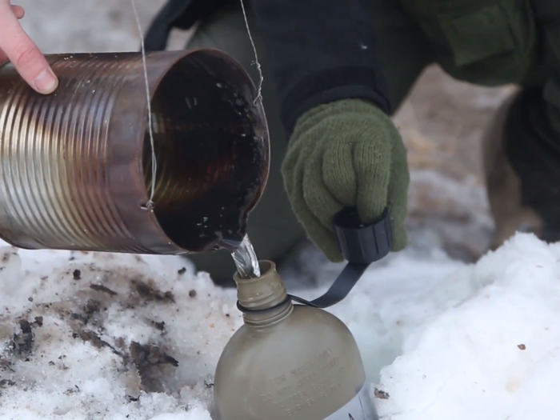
Q: Need the black strap's length. Measure in cm. Reply in plain English.
A: Probably 12.8 cm.
Q: I'd like the distance from the camera to the can interior. Measure in cm. Reply in plain English.
A: About 75.5 cm.
Q: Report the depth value at the black strap. Measure in cm. Reply in plain English.
A: It's about 76.5 cm away.
